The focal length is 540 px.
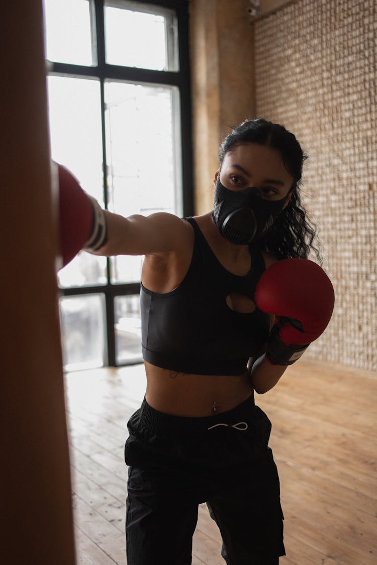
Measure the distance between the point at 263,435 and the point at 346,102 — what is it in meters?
3.26

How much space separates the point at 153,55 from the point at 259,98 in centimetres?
99

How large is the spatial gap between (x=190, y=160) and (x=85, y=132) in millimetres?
1037

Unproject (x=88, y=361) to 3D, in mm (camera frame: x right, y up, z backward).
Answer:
(-823, -651, -4414)

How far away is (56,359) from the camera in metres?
0.39

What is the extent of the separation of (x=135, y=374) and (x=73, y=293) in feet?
2.68

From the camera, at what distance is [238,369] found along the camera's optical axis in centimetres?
119

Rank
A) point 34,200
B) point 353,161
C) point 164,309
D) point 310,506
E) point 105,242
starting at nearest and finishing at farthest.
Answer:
point 34,200, point 105,242, point 164,309, point 310,506, point 353,161

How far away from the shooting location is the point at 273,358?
127 centimetres

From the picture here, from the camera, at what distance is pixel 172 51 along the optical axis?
15.5 feet

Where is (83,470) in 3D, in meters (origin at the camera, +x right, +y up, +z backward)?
(-0.48, -0.85, -2.42)

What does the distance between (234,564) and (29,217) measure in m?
1.10

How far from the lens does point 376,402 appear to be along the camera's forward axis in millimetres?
3250

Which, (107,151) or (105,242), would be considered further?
(107,151)

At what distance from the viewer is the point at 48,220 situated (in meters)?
0.37

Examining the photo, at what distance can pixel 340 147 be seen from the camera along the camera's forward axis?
12.9 feet

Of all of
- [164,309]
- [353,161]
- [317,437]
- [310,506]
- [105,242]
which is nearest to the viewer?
[105,242]

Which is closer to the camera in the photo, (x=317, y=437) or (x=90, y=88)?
(x=317, y=437)

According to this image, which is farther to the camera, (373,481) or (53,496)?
(373,481)

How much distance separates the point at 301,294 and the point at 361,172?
2865 mm

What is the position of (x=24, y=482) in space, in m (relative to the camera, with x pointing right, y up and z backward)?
(-0.12, -0.14, -0.39)

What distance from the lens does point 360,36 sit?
3.71 m

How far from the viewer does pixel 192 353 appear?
111cm
